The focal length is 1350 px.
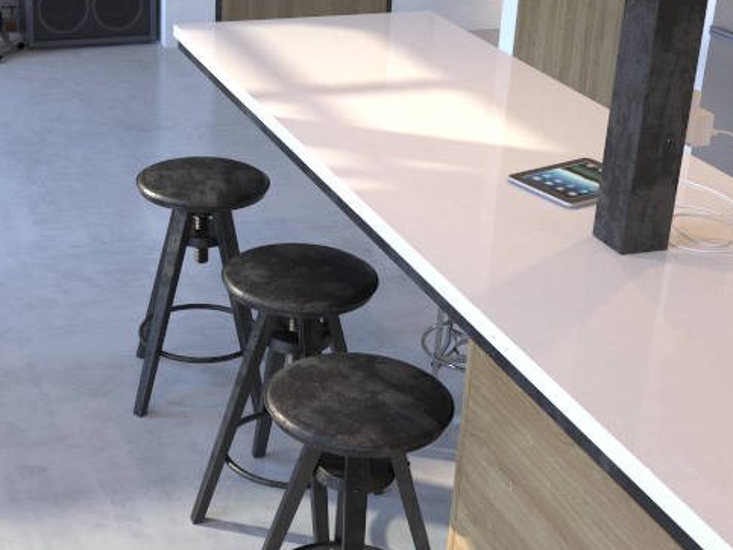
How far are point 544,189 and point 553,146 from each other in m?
0.31

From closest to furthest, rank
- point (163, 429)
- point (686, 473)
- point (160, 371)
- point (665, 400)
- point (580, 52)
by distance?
1. point (686, 473)
2. point (665, 400)
3. point (163, 429)
4. point (160, 371)
5. point (580, 52)

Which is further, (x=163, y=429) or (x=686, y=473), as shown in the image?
(x=163, y=429)

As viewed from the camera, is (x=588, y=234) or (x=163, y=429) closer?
(x=588, y=234)

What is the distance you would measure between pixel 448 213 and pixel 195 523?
1054 mm

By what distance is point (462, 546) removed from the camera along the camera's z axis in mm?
2450

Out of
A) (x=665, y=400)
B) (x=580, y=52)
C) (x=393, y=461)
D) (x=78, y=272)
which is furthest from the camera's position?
(x=580, y=52)

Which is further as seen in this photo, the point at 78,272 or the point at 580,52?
the point at 580,52

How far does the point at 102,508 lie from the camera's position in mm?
3220

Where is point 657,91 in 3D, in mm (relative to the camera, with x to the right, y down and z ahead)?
(503, -319, 2400)

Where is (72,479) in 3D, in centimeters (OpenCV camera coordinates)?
(-73, 51, 332)

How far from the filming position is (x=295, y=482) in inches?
103

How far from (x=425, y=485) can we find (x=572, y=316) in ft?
4.12

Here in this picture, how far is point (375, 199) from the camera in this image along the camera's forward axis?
106 inches

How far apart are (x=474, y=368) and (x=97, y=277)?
2.33 m

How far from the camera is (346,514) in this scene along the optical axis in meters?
2.53

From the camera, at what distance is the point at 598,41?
507 cm

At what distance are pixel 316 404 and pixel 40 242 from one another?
2.38 meters

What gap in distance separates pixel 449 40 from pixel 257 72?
666 millimetres

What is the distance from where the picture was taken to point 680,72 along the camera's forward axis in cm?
240

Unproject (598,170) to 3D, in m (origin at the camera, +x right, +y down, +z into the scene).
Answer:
(0.48, -0.22, 2.89)

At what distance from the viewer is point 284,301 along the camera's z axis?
2.89 meters

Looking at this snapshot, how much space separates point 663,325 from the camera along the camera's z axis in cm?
226
